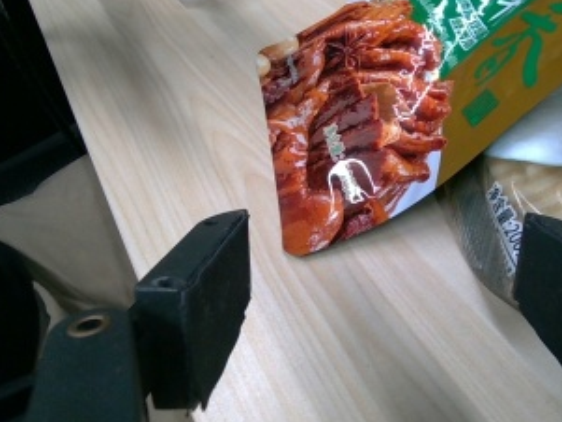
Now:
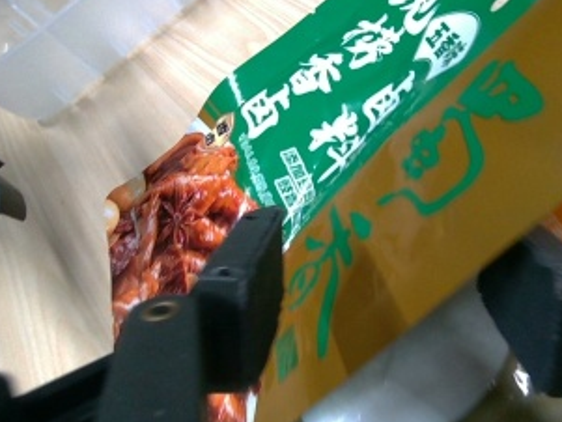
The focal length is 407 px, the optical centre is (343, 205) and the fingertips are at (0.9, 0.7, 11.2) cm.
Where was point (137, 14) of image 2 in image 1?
out of view
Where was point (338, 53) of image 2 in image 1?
out of view
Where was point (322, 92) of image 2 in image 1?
out of view
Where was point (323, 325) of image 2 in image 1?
[529, 71]
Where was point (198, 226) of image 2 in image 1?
[371, 54]
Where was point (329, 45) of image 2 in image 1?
out of view
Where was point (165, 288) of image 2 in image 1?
[335, 96]
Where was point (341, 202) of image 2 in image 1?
[531, 9]
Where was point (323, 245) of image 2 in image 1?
[517, 34]
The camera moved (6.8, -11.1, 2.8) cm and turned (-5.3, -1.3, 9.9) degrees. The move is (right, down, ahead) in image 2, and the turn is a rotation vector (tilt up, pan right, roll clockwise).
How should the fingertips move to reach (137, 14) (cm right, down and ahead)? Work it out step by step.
In image 1: out of view, so can't triangulate
Estimated depth ≈ 27.2 cm
Right of the camera ≈ -13.9 cm
Down from the camera ≈ -12.9 cm
Offset = (right, down, depth) - fingertips = (-13.9, -12.9, 27.2) - (0.9, 0.7, 11.2) = (-14.8, -13.6, 16.0) cm
Between the fingers? no
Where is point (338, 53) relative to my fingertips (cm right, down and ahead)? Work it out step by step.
In image 1: out of view, so can't triangulate
Estimated depth ≈ 16.7 cm
Right of the camera = (x - centre x) · depth / focal length = (338 - 343) · 16.7 / 407 = -0.2 cm
Down from the camera = (y - centre y) · depth / focal length = (53 - 205) · 16.7 / 407 = -6.2 cm
Offset = (right, down, depth) - fingertips = (-0.2, -6.2, 16.7) - (0.9, 0.7, 11.2) = (-1.1, -6.9, 5.5) cm
Between the fingers? no
